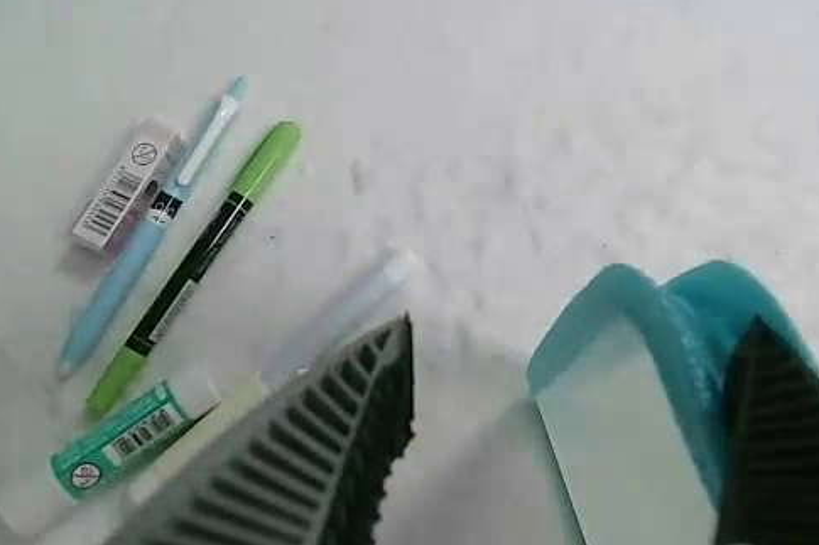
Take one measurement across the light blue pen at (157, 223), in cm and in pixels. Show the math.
True size ≈ 13.6 cm
Edge pixels: (60, 374), (246, 86)
Size in the image = √((246 - 60)² + (374 - 86)²) = 343 px
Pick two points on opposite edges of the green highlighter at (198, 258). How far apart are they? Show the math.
True size ≈ 13.5 cm
Edge pixels: (89, 414), (293, 124)
Size in the image = √((293 - 89)² + (414 - 124)²) = 355 px
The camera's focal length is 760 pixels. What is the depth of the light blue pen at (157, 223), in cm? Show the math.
Distance from the camera = focal length × true size / size in the image = 760 × 13.6 / 343 = 30.1 cm
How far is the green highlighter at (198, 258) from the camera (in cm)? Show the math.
Distance from the camera = focal length × true size / size in the image = 760 × 13.5 / 355 = 28.9 cm
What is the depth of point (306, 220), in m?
0.318
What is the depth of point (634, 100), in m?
0.344
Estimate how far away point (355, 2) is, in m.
0.350
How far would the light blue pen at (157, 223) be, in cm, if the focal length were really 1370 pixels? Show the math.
Distance from the camera = focal length × true size / size in the image = 1370 × 13.6 / 343 = 54.3 cm
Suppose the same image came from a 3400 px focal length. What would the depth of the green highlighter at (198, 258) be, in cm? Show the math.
Distance from the camera = focal length × true size / size in the image = 3400 × 13.5 / 355 = 129.3 cm
